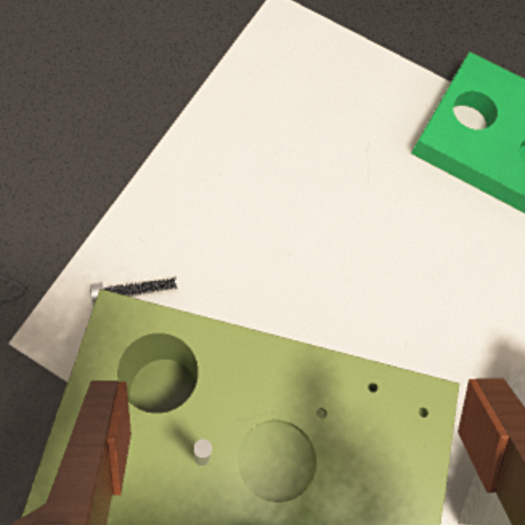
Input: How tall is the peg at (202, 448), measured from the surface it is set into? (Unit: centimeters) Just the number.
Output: 5
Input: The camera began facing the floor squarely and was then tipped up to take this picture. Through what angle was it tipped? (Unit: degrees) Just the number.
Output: 21
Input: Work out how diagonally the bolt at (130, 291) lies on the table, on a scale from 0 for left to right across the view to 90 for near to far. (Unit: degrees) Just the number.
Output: 11
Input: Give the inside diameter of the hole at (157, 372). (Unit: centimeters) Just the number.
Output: 3
